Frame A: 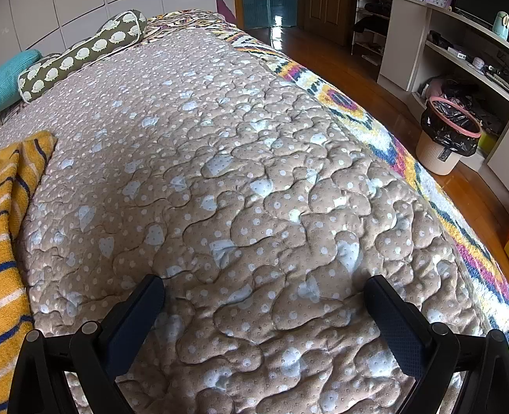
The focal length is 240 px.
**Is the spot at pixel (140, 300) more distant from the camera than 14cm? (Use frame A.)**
no

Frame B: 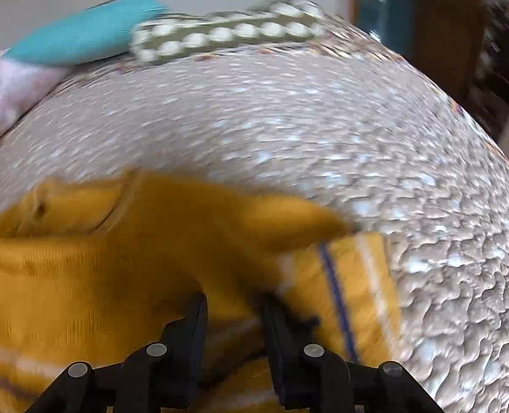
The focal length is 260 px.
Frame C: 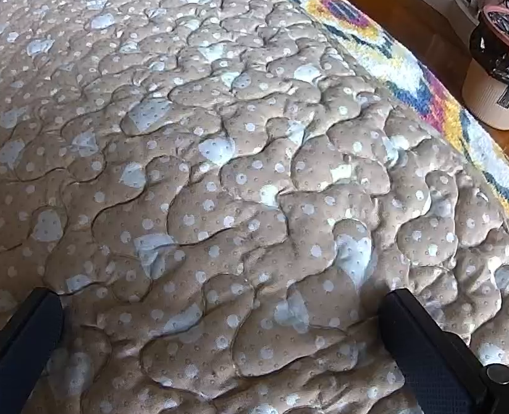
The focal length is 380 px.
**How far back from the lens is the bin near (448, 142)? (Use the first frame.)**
approx. 69.5cm

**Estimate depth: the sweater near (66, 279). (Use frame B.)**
approx. 11.3cm

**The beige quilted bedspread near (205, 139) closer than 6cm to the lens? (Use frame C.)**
no

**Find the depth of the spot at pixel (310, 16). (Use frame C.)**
approx. 18.8cm

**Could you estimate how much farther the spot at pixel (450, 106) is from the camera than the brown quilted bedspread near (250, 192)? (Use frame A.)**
approx. 59.2cm

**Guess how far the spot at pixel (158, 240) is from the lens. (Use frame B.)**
approx. 13.5cm

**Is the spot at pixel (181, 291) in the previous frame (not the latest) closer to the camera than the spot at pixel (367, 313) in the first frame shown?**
no

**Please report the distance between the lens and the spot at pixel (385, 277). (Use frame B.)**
approx. 10.9cm

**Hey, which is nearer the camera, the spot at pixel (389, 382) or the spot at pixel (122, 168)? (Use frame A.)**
the spot at pixel (389, 382)

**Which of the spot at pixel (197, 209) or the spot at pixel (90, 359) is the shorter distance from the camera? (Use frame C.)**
the spot at pixel (90, 359)

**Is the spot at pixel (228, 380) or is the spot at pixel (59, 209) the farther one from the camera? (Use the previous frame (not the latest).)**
the spot at pixel (59, 209)

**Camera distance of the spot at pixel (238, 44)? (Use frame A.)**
approx. 34.2cm

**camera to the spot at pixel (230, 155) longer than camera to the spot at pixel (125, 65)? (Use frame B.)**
no

